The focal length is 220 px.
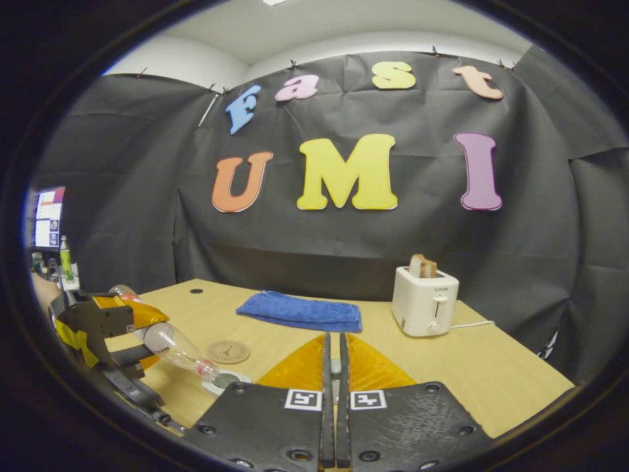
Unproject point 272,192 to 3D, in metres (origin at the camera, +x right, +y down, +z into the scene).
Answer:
(-0.171, -0.196, 0.813)

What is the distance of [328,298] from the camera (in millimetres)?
725

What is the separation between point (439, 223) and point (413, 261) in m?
0.17

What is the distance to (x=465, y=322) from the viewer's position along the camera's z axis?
0.42 meters

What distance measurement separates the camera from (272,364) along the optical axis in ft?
1.08

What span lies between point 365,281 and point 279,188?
511 mm

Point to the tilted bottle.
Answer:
(175, 347)

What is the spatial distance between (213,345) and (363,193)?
655mm

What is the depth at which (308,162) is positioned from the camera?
0.76 m

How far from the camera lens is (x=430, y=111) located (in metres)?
0.57

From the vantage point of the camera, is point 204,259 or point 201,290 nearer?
point 201,290

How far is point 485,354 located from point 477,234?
409 mm

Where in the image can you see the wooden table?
[493,373]

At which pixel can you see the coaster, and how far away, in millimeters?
[228,352], 352 millimeters

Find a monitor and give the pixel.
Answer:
(48, 216)

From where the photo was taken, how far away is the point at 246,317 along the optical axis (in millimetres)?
550

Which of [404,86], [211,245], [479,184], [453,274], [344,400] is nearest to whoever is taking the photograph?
[344,400]

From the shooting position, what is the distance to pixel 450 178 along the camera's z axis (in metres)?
0.53

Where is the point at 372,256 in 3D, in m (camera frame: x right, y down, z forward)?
(0.184, 0.075, 0.650)

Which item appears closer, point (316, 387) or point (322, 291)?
point (316, 387)

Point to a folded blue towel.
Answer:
[300, 311]

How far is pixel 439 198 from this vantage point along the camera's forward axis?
552 millimetres

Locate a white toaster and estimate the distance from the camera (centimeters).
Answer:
(424, 301), 38.6 centimeters
